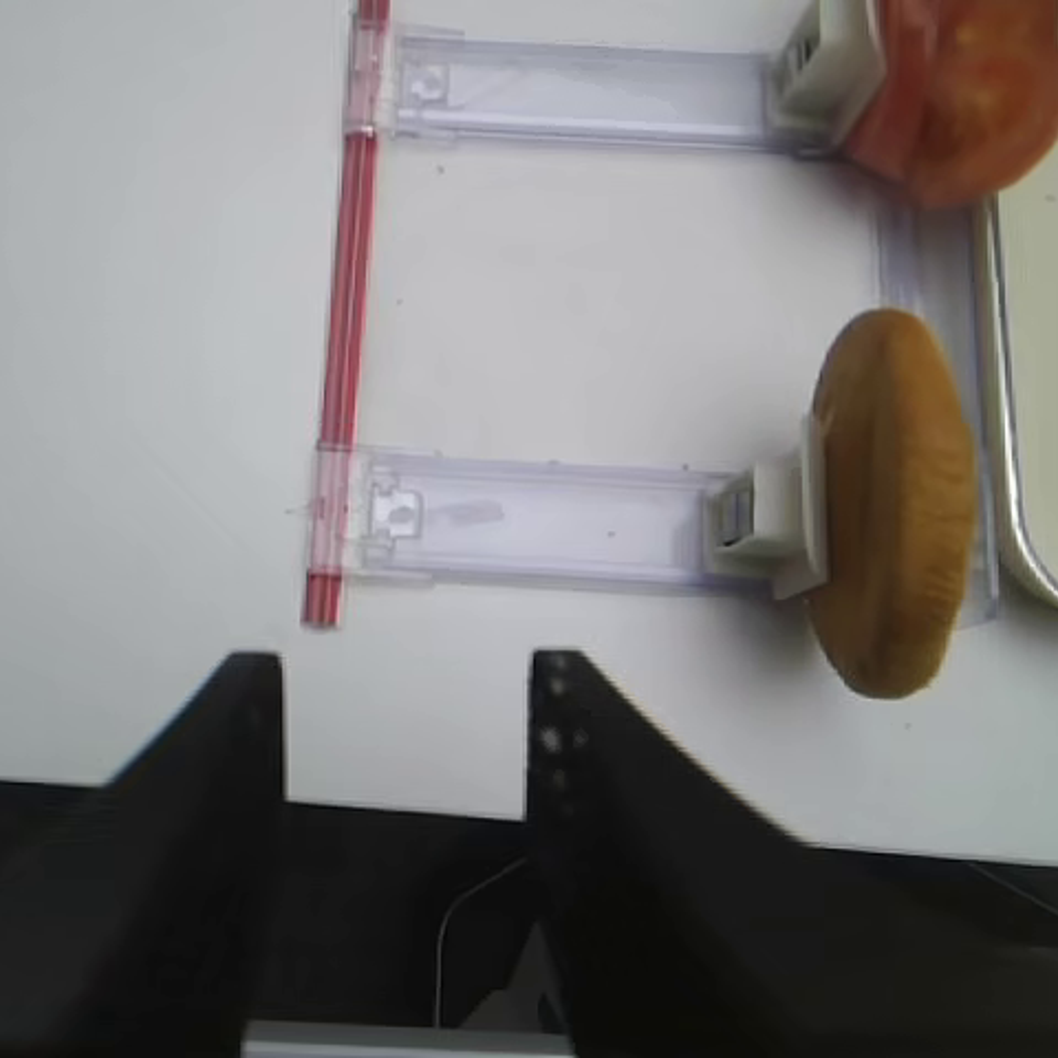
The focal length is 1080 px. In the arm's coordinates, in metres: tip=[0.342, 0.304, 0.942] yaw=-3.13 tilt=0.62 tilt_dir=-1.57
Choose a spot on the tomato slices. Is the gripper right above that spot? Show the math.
Tomato slices: at (966, 100)
Going straight down, the gripper lands at: (390, 739)
Error right in the picture ≈ 0.158 m
Error up in the picture ≈ 0.170 m
Picture right, in the arm's axes = (cos(yaw), sin(yaw)) = (cos(-3.13), sin(-3.13)) = (-1.000, -0.012)
Picture up, in the arm's axes = (-sin(yaw), cos(yaw)) = (0.012, -1.000)
Move = error right * picture right + error up * picture up = 0.158 * (-1.000, -0.012) + 0.170 * (0.012, -1.000) = (-0.156, -0.172) m
Goal = tip + move = (0.342, 0.304) + (-0.156, -0.172) = (0.186, 0.132) m
Length of the move = sqrt((-0.156)^2 + (-0.172)^2) = 0.232 m
Lined up (within 0.02 m)? 0.232 >= 0.02, so no
